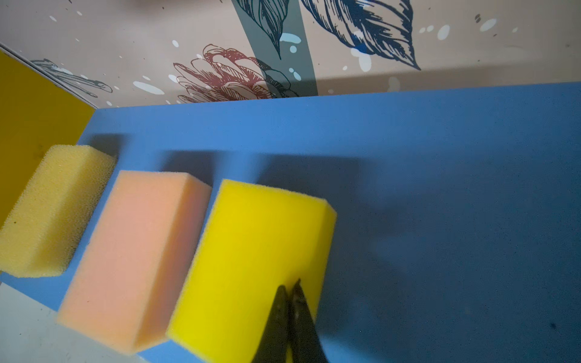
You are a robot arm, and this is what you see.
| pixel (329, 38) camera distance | 0.265 m |
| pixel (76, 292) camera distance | 0.135 m |
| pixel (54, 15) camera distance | 0.328 m |
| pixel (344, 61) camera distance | 0.286 m |
